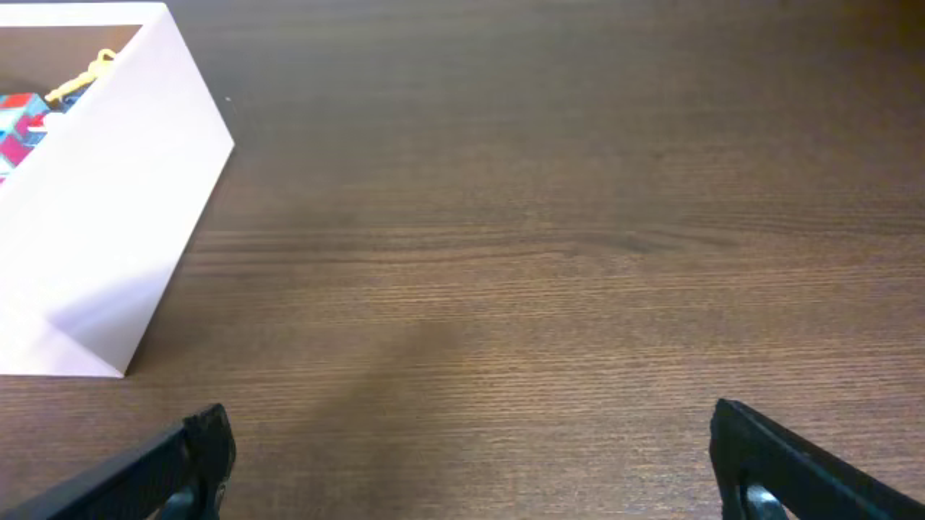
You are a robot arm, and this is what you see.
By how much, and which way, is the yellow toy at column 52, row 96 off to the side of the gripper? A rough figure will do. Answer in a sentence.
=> The arm's lateral step to align the jaws with the yellow toy at column 52, row 96 is 23 centimeters left.
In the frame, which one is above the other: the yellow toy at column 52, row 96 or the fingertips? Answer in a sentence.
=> The yellow toy at column 52, row 96 appears above the fingertips in the frame.
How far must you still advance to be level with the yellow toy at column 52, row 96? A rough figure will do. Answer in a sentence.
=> The gripper's remaining advance to be level with the yellow toy at column 52, row 96 is 20 centimeters.
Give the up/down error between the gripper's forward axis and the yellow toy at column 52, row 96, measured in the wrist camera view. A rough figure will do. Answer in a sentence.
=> In the wrist camera image, the vertical offset of the yellow toy at column 52, row 96 from the gripper's pointing line is 5 centimeters up.
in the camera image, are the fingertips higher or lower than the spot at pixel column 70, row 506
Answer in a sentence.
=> The fingertips are higher in the camera image.
